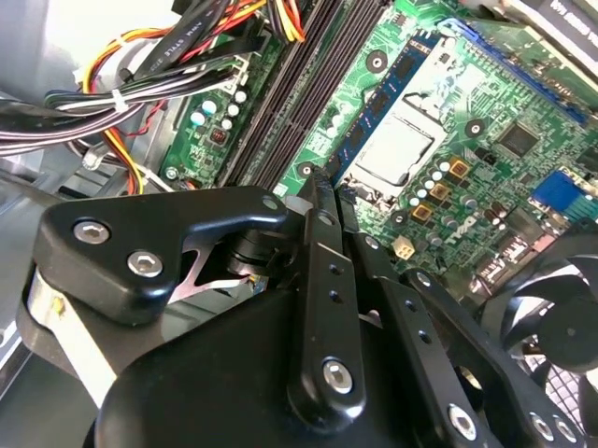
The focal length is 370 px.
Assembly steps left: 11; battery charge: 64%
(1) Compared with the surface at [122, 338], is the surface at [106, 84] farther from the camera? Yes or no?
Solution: Yes.
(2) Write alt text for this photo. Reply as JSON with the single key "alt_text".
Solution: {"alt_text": "A black robotic gripper reaching over a green circuit board inside an open computer, with bundles of colored wires nearby."}
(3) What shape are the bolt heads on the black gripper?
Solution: Round
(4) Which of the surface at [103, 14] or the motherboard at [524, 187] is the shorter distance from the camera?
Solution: surface at [103, 14]
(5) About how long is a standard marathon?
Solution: A standard marathon is about 42.2 kilometers long.
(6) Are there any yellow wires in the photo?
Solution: Yes, there are yellow wires among the bundled cables.
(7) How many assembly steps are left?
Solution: There are 11 assembly steps left.
